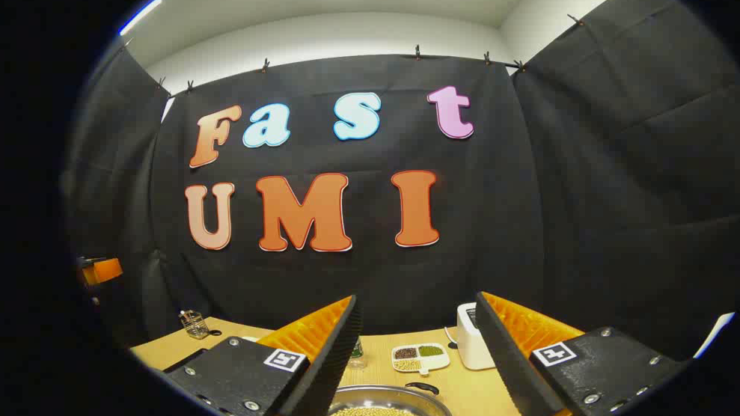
- Work out whether the surface at (257, 298) or the surface at (461, 354) is the more distant one.
= surface at (257, 298)
- please estimate depth for the surface at (284, 64)
(in cm) A rough figure will do.
= 92
- Let me know the depth of the surface at (595, 313). (in cm) A rough figure will do.
= 46
- Is the surface at (449, 361) in excess of 30 centimeters from the lens? Return a boolean.
= True
- Of the surface at (513, 34) and the surface at (263, 142), which lies nearer to the camera?
= surface at (263, 142)
- Estimate the distance that separates the surface at (461, 354) and the surface at (257, 298). (in cm) A rough figure will do.
= 78
- Using depth, how far is the surface at (595, 313) from the surface at (263, 142) in cm? A rough figure will do.
= 147
